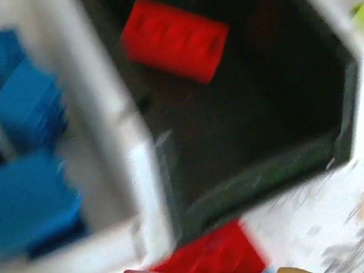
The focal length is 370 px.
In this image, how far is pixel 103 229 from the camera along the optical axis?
8.13 inches

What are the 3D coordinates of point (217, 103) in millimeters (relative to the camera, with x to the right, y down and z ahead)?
(24, -23, 256)

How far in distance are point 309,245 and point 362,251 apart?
1.42 inches

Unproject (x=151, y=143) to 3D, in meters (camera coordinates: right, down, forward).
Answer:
(-0.012, 0.003, 0.152)

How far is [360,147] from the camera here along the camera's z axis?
0.220 metres

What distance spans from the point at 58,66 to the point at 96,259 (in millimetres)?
130

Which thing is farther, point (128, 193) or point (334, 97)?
point (334, 97)

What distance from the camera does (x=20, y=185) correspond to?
6.11 inches

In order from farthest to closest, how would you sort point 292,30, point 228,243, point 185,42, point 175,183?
point 185,42 > point 292,30 > point 228,243 > point 175,183

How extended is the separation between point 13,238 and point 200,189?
86mm

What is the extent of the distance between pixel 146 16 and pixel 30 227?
0.517 ft

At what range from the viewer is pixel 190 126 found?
244 millimetres

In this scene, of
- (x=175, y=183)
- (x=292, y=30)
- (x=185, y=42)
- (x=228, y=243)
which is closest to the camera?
(x=175, y=183)

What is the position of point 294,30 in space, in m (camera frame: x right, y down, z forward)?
(0.064, -0.060, 0.214)

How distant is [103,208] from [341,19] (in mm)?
168

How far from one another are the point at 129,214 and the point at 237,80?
0.130 metres

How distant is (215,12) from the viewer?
10.94 inches

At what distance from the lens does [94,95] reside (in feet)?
0.532

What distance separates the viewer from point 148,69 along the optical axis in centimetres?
25.9

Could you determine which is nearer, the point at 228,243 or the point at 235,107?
the point at 228,243

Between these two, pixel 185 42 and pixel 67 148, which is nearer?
pixel 67 148

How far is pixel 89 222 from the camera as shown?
0.678 feet

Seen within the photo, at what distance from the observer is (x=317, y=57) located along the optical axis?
0.206 meters
